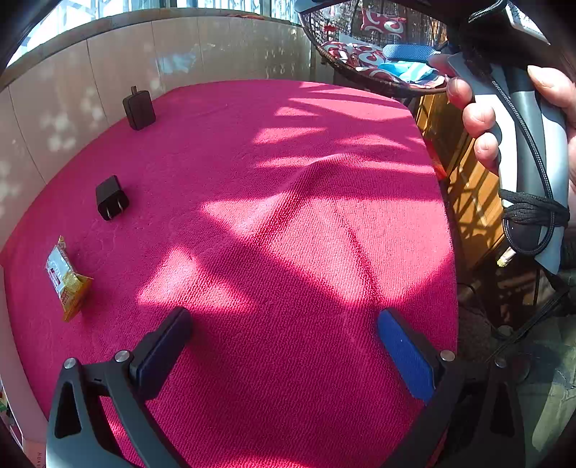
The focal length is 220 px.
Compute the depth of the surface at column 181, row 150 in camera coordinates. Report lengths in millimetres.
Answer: 219 mm
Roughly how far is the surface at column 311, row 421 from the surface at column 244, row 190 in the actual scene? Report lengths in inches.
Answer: 6.4 in
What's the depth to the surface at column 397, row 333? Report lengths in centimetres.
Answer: 8.6 cm
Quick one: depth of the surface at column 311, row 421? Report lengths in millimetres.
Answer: 79 mm
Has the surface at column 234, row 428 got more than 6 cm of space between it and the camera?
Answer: Yes
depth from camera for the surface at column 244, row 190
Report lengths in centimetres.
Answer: 17.1 cm
